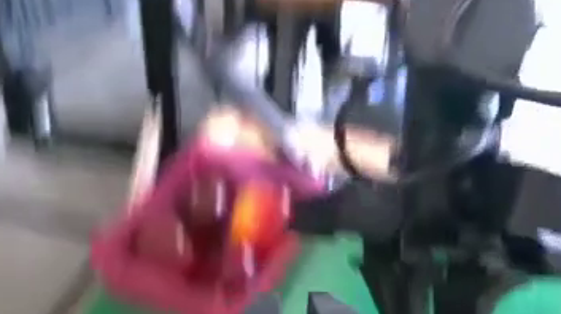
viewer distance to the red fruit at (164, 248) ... 0.552 m
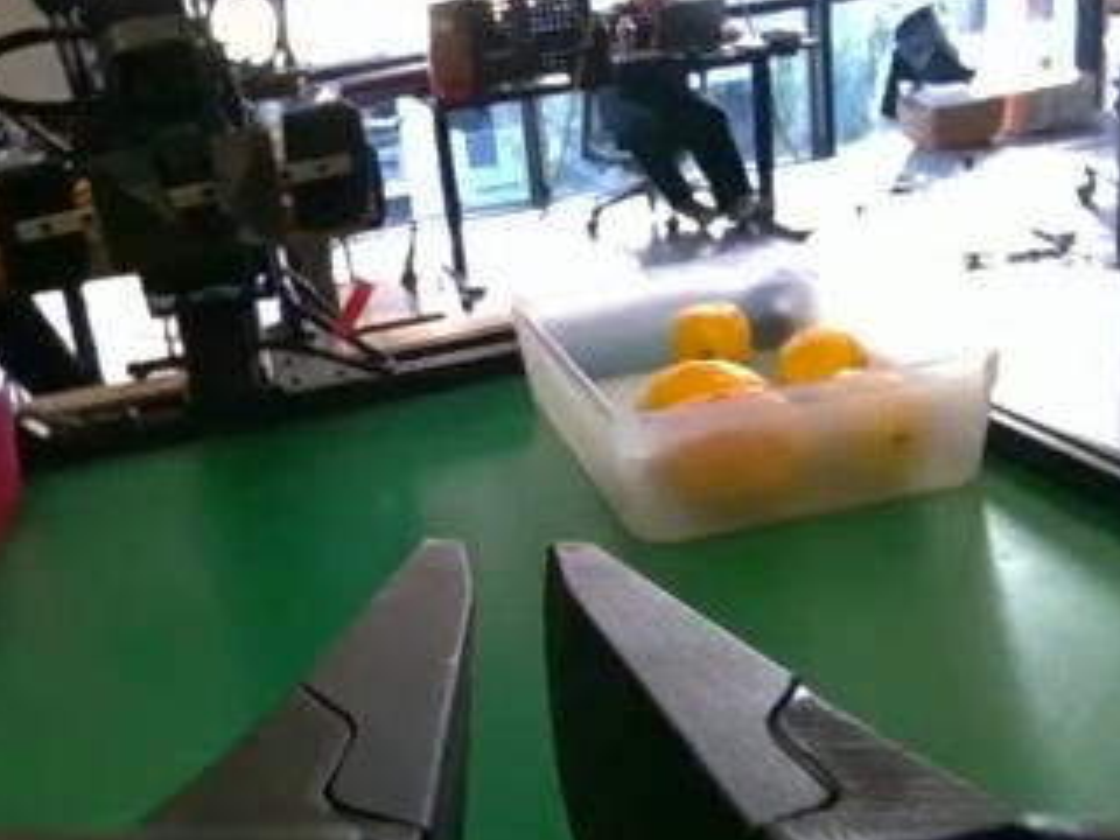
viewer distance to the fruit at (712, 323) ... 0.672 m
